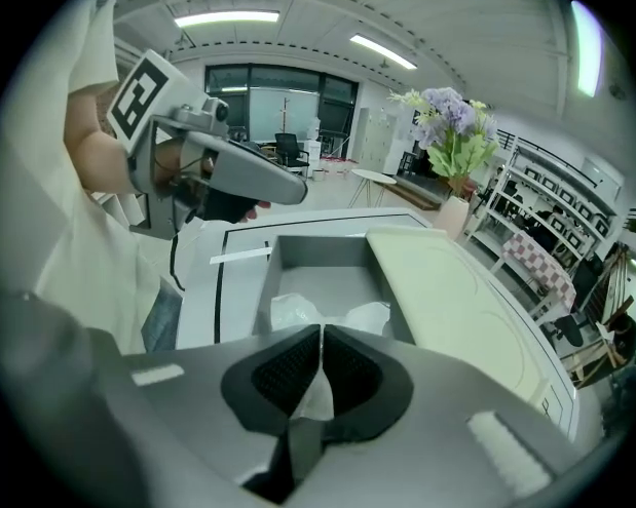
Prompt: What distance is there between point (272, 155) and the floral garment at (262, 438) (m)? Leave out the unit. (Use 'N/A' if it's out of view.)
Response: N/A

Prompt: How far are point (423, 211) and point (336, 154) from each other (m)? Leave out the unit.
Response: 2.75

Prompt: what's the real distance the open grey box at (318, 251) to point (211, 313)
Give it in m. Leave out the unit. (Use 'N/A' if it's out of view.)
Response: 0.16

